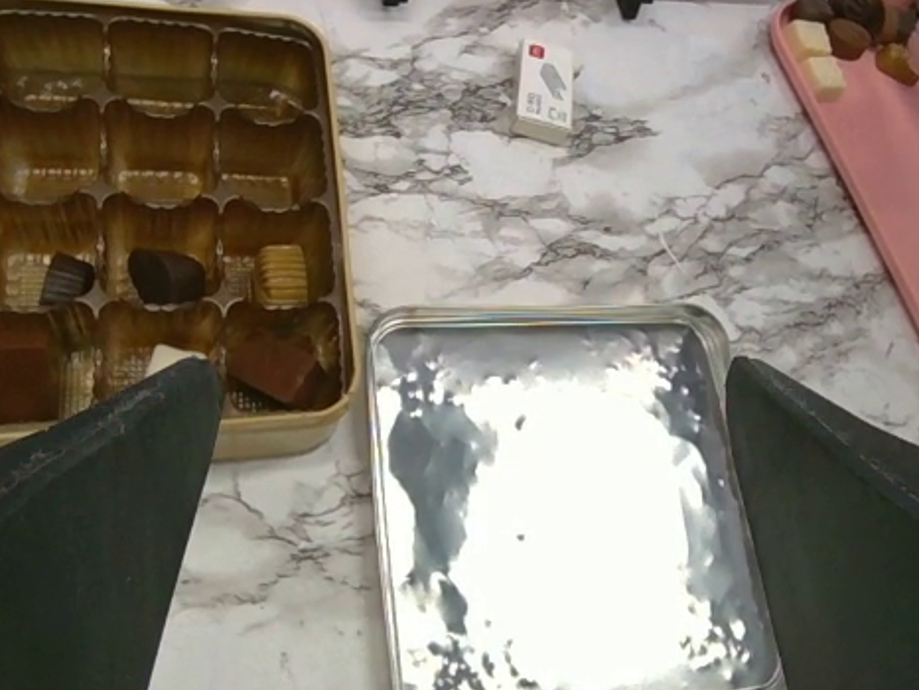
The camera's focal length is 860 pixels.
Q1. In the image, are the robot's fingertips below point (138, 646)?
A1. no

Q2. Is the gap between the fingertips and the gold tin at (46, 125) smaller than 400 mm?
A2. yes

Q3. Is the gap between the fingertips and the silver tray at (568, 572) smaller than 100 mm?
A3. no

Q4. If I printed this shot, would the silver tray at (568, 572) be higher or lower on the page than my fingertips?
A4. lower

